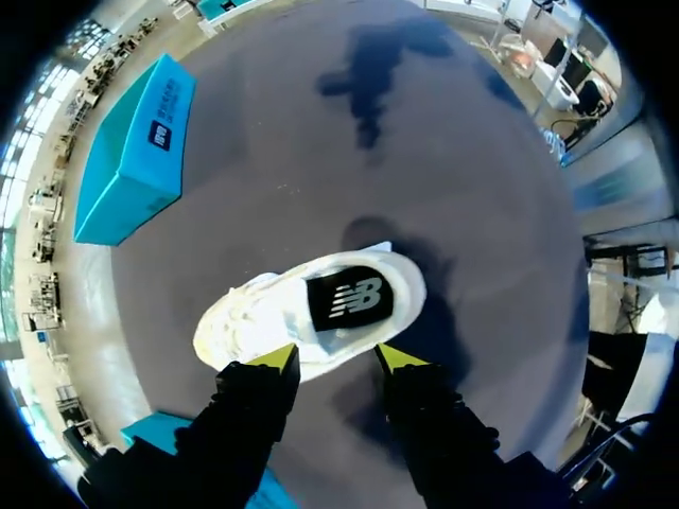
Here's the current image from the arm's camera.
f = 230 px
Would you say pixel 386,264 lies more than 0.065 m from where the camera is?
Yes.
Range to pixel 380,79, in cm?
~26.8 cm.
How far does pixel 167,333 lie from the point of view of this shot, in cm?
~30.8 cm.
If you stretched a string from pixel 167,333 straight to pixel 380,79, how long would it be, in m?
~0.572 m.
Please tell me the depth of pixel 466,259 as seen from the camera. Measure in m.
~0.241 m.
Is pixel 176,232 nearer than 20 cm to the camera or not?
No.
